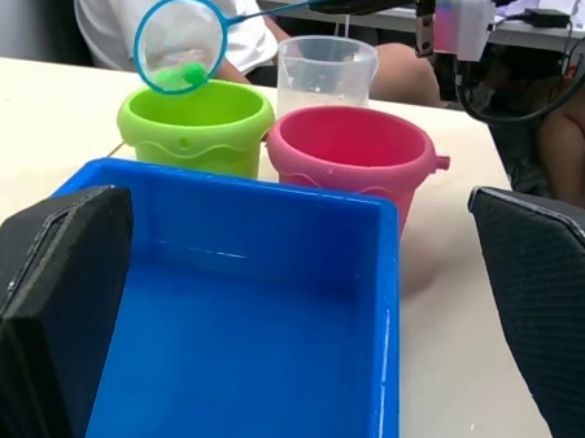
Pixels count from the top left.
### How far are the spot at pixel [35, 219] and the spot at pixel [107, 223] from each other? (Unit: m)
Somewhere around 0.013 meters.

### How far are the spot at pixel [545, 275] and the spot at pixel [383, 154] from each other? (Unit: m)
Somewhere around 0.289 meters.

### How far are the spot at pixel [371, 176] and the spot at pixel [70, 7] from each other? (Unit: m)
Somewhere around 0.794 meters.

### More than 0.03 meters between the camera and the spot at pixel [545, 275]? Yes or no?
Yes.

### How far from the camera would you say the spot at pixel [70, 7] is? (Unit: m)
That's 0.869 meters.

### the spot at pixel [371, 176] or the spot at pixel [270, 35] nearer to camera
Should be the spot at pixel [371, 176].

